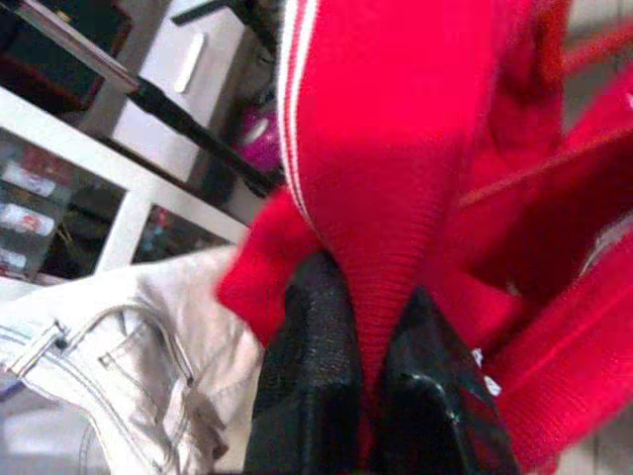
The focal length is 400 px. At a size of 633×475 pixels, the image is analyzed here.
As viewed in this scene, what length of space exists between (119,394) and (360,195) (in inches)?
10.91

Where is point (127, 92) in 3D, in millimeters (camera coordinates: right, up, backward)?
(-195, 154, -405)

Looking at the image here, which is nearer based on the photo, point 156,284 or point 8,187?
point 156,284

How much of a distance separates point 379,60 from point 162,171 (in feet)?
2.981

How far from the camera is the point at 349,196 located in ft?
0.224

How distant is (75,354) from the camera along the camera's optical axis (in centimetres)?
27.2

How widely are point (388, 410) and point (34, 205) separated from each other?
2.717ft

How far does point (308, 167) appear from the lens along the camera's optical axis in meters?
0.073

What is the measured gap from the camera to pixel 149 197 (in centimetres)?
84.8

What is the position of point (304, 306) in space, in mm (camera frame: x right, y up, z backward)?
(-2, -11, -64)

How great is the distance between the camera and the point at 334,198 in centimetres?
7.0

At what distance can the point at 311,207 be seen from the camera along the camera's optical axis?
74 millimetres

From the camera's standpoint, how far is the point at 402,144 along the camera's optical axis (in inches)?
2.58

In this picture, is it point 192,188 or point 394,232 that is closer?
point 394,232

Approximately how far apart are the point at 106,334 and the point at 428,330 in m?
0.278

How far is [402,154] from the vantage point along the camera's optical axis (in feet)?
0.214

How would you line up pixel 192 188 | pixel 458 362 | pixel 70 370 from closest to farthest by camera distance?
1. pixel 458 362
2. pixel 70 370
3. pixel 192 188

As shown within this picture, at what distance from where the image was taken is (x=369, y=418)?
6.4 cm

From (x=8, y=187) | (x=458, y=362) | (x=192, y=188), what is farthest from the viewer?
(x=192, y=188)

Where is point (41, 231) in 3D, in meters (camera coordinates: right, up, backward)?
(-0.495, 0.019, -0.707)

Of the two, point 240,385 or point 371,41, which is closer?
point 371,41

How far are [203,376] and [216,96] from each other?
82.8 cm
